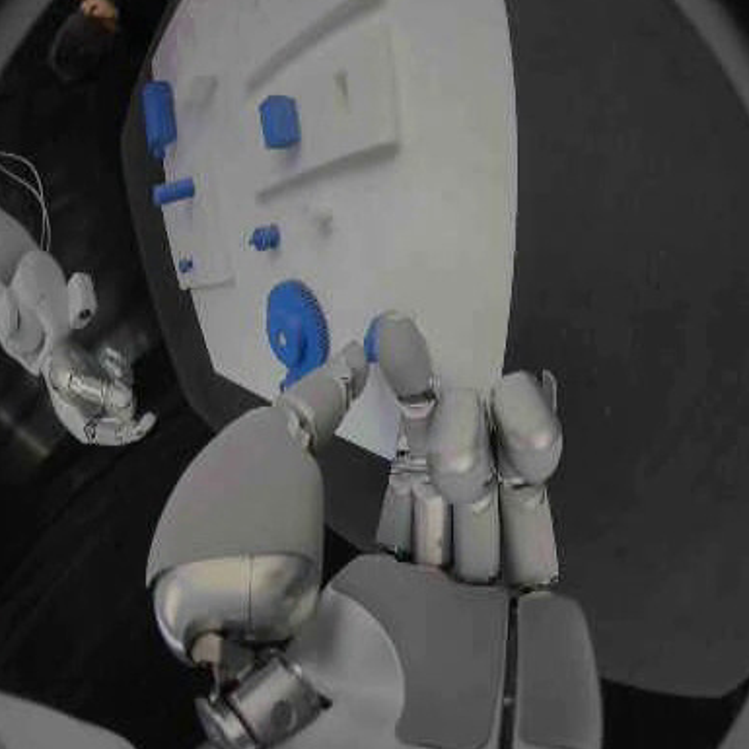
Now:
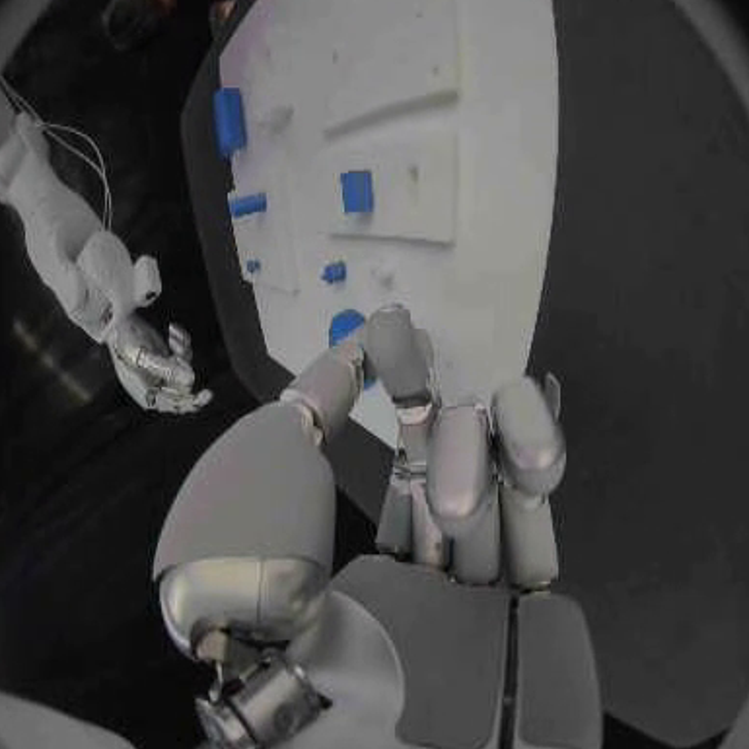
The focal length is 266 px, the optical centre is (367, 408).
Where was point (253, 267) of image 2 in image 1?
[186, 266]
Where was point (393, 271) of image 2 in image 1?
[331, 209]
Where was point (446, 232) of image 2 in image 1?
[386, 133]
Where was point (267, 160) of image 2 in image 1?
[194, 142]
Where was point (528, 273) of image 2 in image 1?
[493, 158]
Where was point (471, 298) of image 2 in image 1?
[427, 211]
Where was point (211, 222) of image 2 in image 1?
[150, 238]
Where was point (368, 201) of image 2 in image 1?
[293, 129]
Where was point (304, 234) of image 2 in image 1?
[233, 208]
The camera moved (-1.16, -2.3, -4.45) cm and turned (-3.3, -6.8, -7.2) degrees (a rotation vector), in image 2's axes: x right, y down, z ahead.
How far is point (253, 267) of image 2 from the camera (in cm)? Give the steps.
Match in image 1: (186, 266)
Lens distortion: too large to triangulate
Depth by eye ≈ 28.7 cm
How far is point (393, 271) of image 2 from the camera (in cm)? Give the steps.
Match in image 1: (331, 209)
Lens distortion: too large to triangulate
Depth by eye ≈ 17.4 cm
